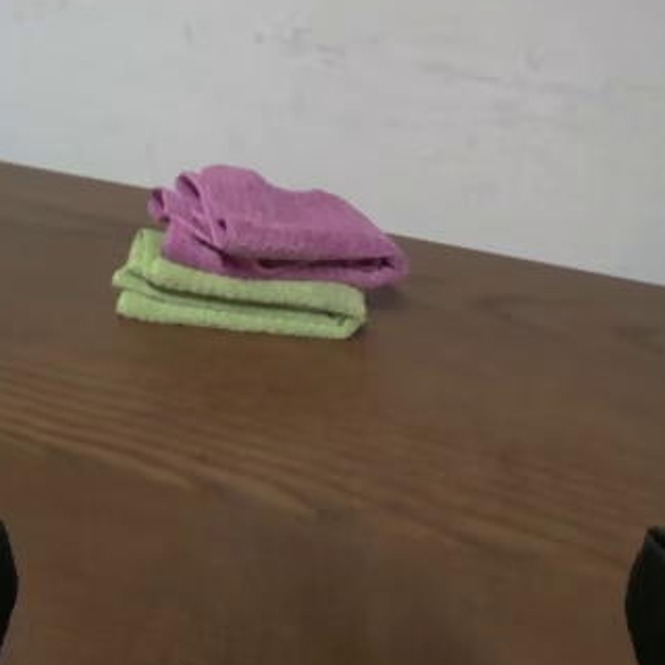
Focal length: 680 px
> Where is the purple towel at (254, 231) left-right relative to the gripper fingers, and how far?
It's 3.9 cm left.
> The cloth at (179, 296) within 70 cm of the fingers' ends? Return a boolean.
True
> What's the camera depth reading for the purple towel?
The purple towel sits about 42.0 cm away.
